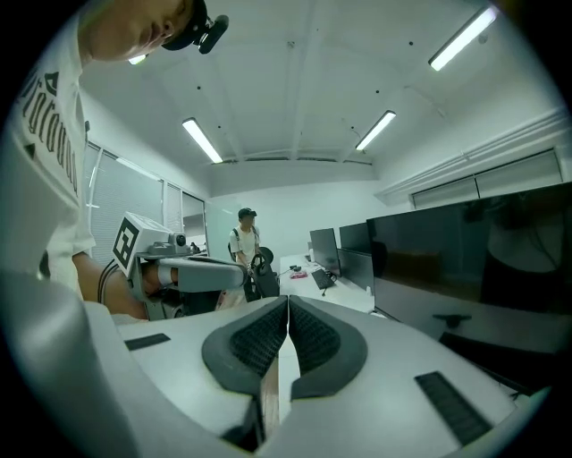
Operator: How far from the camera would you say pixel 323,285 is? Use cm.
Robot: 100.8 centimeters
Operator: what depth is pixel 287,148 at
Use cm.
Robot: 339.1 centimeters
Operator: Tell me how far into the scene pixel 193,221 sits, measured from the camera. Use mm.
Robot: 2706 millimeters
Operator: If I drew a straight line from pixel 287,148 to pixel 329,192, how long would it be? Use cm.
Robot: 171.9 centimeters
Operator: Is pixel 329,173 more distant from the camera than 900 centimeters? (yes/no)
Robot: no
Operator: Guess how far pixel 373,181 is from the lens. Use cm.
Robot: 387.0 centimeters
